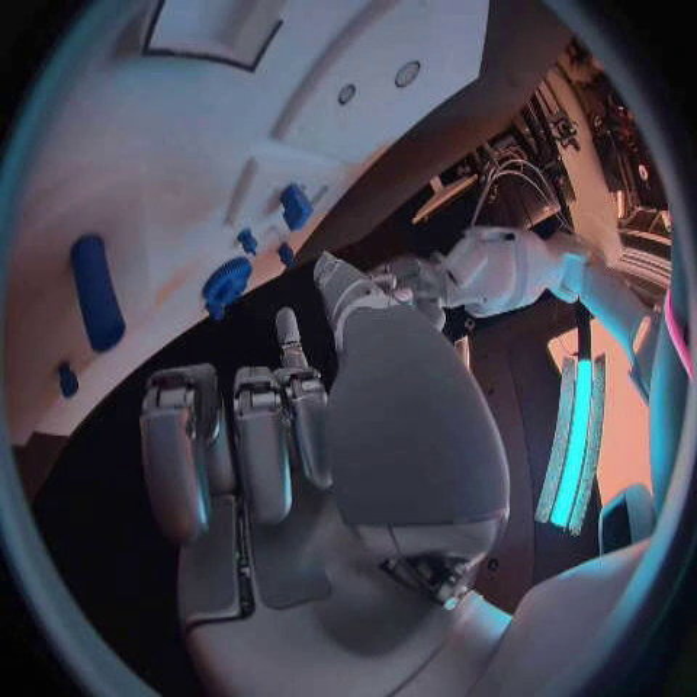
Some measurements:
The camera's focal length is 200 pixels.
**Question:** closer one? point (365, 190) / point (221, 279)
[a] point (365, 190)
[b] point (221, 279)
**Answer:** b

**Question:** i need the depth for point (246, 186)
[a] 4.1 inches
[b] 2.0 inches
[c] 8.4 inches
**Answer:** a

**Question:** Need depth of the blue gear @ (225, 283) from the camera.
[a] 7.4 inches
[b] 2.1 inches
[c] 4.9 inches
[d] 3.2 inches
**Answer:** a

**Question:** Quick sanity check: point (251, 208) more than 2.5 inches out from the camera?
[a] No
[b] Yes
**Answer:** b

**Question:** Determine whether point (227, 295) is located at a distance greater than 4 inches from the camera.
[a] No
[b] Yes
**Answer:** b

**Question:** Does point (183, 233) sit beyond the 2 inches mark from the camera?
[a] No
[b] Yes
**Answer:** b

**Question:** Next, the distance between point (198, 217) and the blue gear @ (225, 283).
[a] 2.2 inches
[b] 6.7 inches
[c] 3.9 inches
[d] 11.6 inches
**Answer:** c

